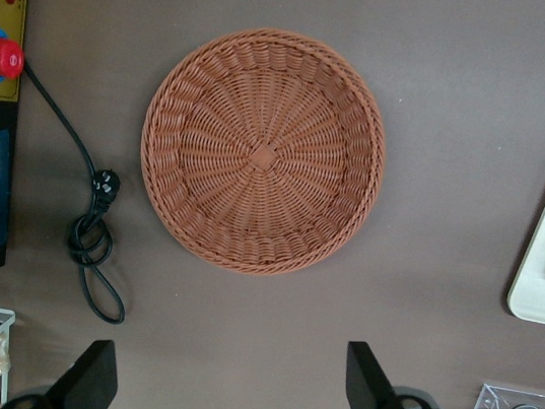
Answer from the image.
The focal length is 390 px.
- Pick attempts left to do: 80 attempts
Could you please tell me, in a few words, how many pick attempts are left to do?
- 80 attempts
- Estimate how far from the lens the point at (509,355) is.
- Roughly 0.602 m from the viewpoint.
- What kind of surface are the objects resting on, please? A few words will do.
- A plain grey surface
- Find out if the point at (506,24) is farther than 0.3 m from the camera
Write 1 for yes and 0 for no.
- 1
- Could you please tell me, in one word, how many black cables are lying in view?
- One
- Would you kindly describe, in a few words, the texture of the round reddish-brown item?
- Woven wicker
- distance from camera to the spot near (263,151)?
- Maybe 0.519 m.
